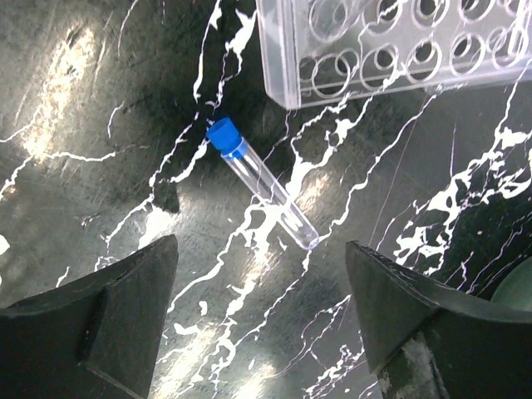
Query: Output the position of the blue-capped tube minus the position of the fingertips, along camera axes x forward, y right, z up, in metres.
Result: 0.006, -0.010, 0.040
